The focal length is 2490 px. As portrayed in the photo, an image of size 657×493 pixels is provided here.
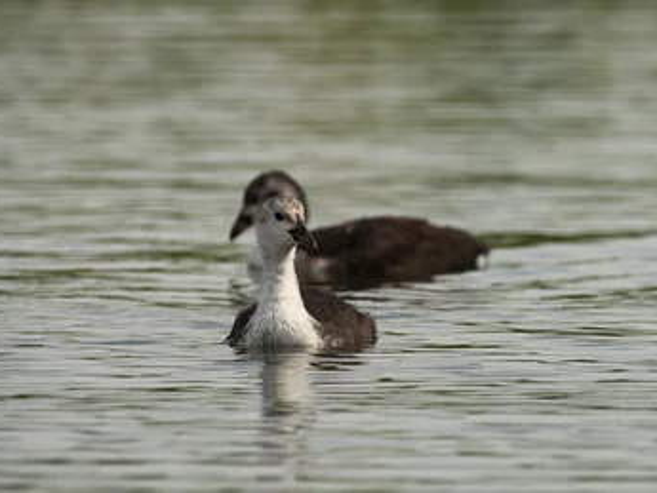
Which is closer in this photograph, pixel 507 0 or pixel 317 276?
pixel 317 276

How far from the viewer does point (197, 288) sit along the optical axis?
22502 millimetres

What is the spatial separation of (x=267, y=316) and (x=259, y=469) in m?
4.72

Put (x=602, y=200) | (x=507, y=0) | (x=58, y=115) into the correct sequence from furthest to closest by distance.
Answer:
(x=507, y=0), (x=58, y=115), (x=602, y=200)

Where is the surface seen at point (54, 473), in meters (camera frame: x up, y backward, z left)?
(-1.23, -13.61, 1.49)

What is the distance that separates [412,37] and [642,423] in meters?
34.9

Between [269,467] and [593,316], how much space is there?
674 centimetres

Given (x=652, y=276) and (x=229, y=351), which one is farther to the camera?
(x=652, y=276)

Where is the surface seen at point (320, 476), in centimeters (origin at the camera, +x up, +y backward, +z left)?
(-125, -1351, 4)

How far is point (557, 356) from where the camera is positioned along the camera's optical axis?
17863 millimetres

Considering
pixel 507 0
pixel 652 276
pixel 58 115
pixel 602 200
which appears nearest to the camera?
pixel 652 276

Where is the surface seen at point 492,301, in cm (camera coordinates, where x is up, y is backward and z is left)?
(-48, -2147, -141)

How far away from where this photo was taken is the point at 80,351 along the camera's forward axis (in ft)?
60.0

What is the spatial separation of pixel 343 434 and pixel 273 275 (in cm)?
389

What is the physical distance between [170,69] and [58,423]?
1129 inches

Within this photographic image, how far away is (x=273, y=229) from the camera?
742 inches

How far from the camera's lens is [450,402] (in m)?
15.9

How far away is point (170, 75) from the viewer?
4276 centimetres

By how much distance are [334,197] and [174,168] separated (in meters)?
3.18

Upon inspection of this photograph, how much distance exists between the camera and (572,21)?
5277 centimetres

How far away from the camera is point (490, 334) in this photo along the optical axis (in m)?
19.2

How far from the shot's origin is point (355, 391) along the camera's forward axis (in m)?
16.5

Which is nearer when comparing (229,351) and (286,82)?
(229,351)
